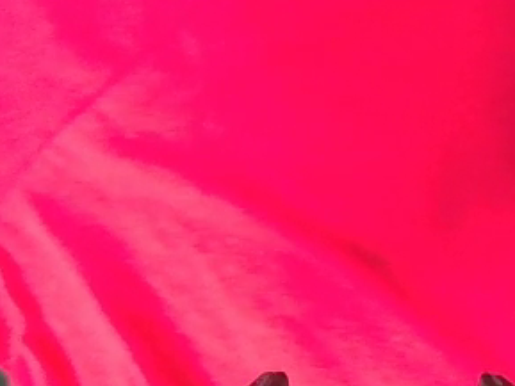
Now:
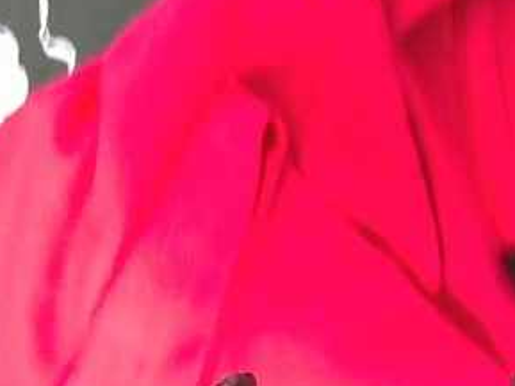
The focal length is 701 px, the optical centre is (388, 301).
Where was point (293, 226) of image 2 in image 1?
out of view
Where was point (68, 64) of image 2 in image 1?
out of view
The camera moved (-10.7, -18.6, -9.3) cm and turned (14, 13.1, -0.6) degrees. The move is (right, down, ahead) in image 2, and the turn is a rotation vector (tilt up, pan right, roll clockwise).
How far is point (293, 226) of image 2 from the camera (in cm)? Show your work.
Match in image 1: out of view, so can't triangulate
Depth by eye ≈ 17.9 cm
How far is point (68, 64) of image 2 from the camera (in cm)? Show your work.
Match in image 1: out of view, so can't triangulate
Depth by eye ≈ 18.9 cm
